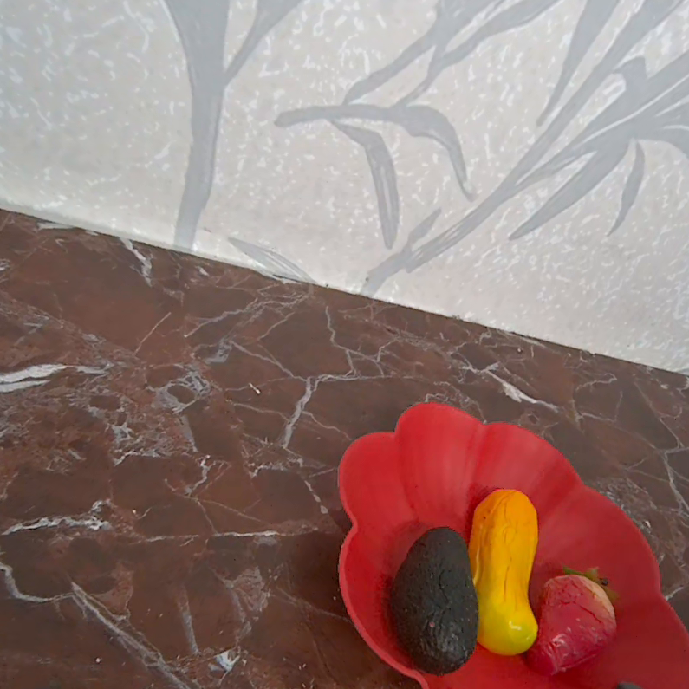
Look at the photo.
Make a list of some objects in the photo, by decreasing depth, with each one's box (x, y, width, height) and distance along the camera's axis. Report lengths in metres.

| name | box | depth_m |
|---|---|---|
| yellow orange squash | [468, 490, 70, 166] | 0.394 |
| dark avocado | [389, 528, 89, 147] | 0.329 |

